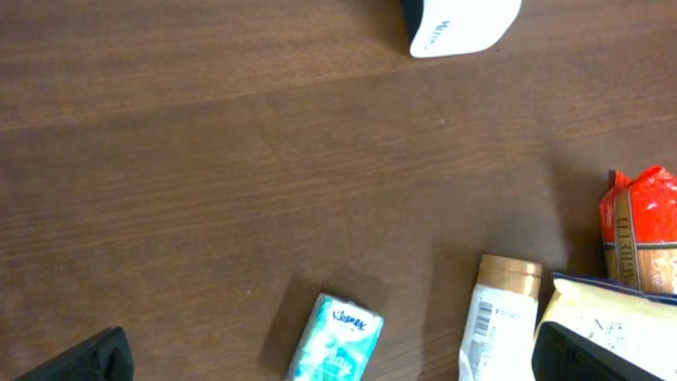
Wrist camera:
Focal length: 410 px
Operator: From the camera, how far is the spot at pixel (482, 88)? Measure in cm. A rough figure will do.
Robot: 40
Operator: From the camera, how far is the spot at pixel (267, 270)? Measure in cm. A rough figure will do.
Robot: 33
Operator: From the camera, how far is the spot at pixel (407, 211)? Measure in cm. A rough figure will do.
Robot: 36
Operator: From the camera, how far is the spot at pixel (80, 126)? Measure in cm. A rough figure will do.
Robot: 32
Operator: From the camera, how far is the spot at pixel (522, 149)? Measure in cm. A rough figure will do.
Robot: 39
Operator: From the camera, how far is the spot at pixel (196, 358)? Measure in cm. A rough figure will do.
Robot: 31
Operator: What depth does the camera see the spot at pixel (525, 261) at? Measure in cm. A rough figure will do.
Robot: 34
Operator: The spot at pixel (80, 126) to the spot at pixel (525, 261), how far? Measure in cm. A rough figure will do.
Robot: 38
